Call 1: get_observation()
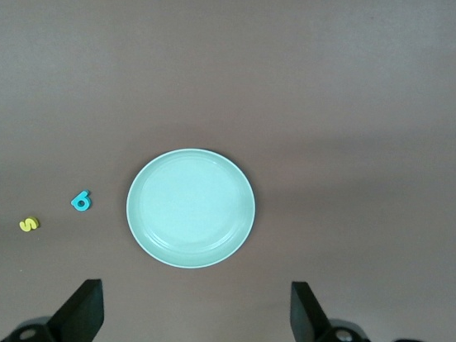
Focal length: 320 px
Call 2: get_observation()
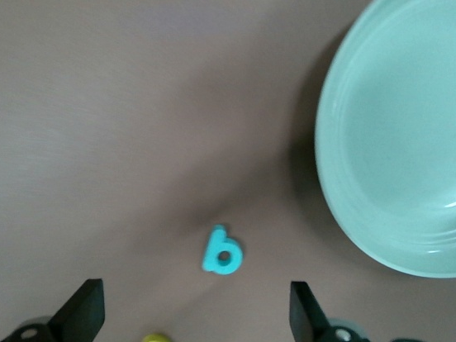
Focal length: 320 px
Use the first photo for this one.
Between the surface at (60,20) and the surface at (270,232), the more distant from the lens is the surface at (270,232).
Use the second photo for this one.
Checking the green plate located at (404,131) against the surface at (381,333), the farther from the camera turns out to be the surface at (381,333).
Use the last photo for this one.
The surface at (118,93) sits 19.4 centimetres from the camera.
